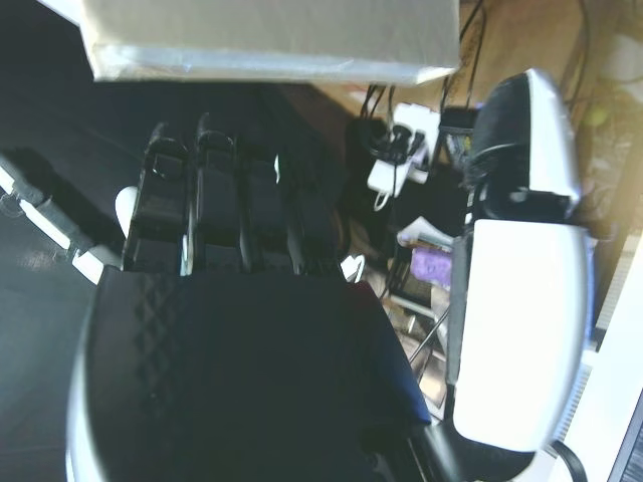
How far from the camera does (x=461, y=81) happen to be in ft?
1.731

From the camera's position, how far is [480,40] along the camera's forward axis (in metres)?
0.516

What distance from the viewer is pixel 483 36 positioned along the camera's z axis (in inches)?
20.28

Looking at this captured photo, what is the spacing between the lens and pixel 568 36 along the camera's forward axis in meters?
0.467

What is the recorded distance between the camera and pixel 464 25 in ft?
1.757

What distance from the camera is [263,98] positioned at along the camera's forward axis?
74.5 cm

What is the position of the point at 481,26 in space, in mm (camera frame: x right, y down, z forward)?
(239, -379, 519)

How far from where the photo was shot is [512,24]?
0.495 metres

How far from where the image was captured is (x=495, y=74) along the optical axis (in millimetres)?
496

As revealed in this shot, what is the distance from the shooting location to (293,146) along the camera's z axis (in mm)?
837
